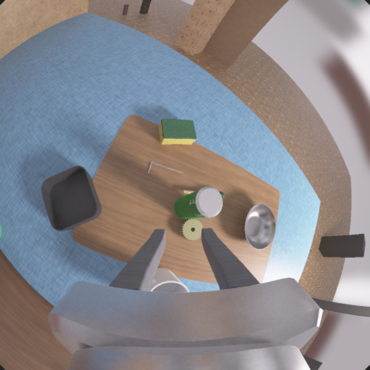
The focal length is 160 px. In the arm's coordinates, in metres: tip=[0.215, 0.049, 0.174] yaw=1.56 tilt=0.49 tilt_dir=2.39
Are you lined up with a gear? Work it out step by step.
Gear: at (194, 231)
Where the gripper would land: (149, 226)
Gap right in the picture: about 0.104 m
Gap up in the picture: about -0.015 m
Picture right, in the arm's axes = (cos(yaw), sin(yaw)) = (cos(1.56), sin(1.56)) = (0.011, 1.000)
Picture up, in the arm's axes = (-sin(yaw), cos(yaw)) = (-1.000, 0.011)
Move = gap right * picture right + gap up * picture up = 0.104 * (0.011, 1.000) + (-0.015) * (-1.000, 0.011) = (0.016, 0.104) m
New position = tip + move = (0.215, 0.049) + (0.016, 0.104) = (0.231, 0.153) m
Distance to move = sqrt(0.016^2 + 0.104^2) = 0.105 m
Lined up (within 0.02 m)? 0.105 >= 0.02, so no
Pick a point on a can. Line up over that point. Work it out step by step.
Can: at (199, 203)
Where the gripper would land: (149, 226)
Gap right in the picture: about 0.065 m
Gap up in the picture: about 0.039 m
Picture right, in the arm's axes = (cos(yaw), sin(yaw)) = (cos(1.56), sin(1.56)) = (0.011, 1.000)
Picture up, in the arm's axes = (-sin(yaw), cos(yaw)) = (-1.000, 0.011)
Move = gap right * picture right + gap up * picture up = 0.065 * (0.011, 1.000) + 0.039 * (-1.000, 0.011) = (-0.038, 0.065) m
New position = tip + move = (0.215, 0.049) + (-0.038, 0.065) = (0.177, 0.114) m
Distance to move = sqrt((-0.038)^2 + 0.065^2) = 0.075 m
Lined up to begin with (within 0.02 m)? 0.075 >= 0.02, so no
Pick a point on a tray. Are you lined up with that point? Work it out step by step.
Tray: at (70, 199)
Where the gripper would land: (149, 226)
Gap right in the picture: about -0.185 m
Gap up in the picture: about 0.052 m
Picture right, in the arm's axes = (cos(yaw), sin(yaw)) = (cos(1.56), sin(1.56)) = (0.011, 1.000)
Picture up, in the arm's axes = (-sin(yaw), cos(yaw)) = (-1.000, 0.011)
Move = gap right * picture right + gap up * picture up = -0.185 * (0.011, 1.000) + 0.052 * (-1.000, 0.011) = (-0.054, -0.184) m
New position = tip + move = (0.215, 0.049) + (-0.054, -0.184) = (0.161, -0.135) m
Distance to move = sqrt((-0.054)^2 + (-0.184)^2) = 0.192 m
Lined up (within 0.02 m)? 0.192 >= 0.02, so no
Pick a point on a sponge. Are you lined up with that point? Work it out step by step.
Sponge: at (177, 132)
Where the gripper would land: (149, 226)
Gap right in the picture: about 0.059 m
Gap up in the picture: about 0.227 m
Picture right, in the arm's axes = (cos(yaw), sin(yaw)) = (cos(1.56), sin(1.56)) = (0.011, 1.000)
Picture up, in the arm's axes = (-sin(yaw), cos(yaw)) = (-1.000, 0.011)
Move = gap right * picture right + gap up * picture up = 0.059 * (0.011, 1.000) + 0.227 * (-1.000, 0.011) = (-0.226, 0.061) m
New position = tip + move = (0.215, 0.049) + (-0.226, 0.061) = (-0.011, 0.110) m
Distance to move = sqrt((-0.226)^2 + 0.061^2) = 0.234 m
Lined up (within 0.02 m)? 0.234 >= 0.02, so no
